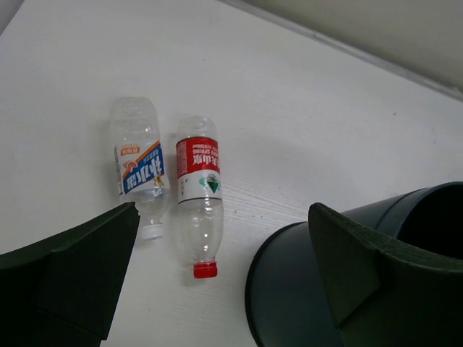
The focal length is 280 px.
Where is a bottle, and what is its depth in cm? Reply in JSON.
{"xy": [198, 165], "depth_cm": 39.4}
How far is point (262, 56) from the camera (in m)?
0.556
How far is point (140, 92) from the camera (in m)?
0.460
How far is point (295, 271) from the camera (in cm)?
30.3
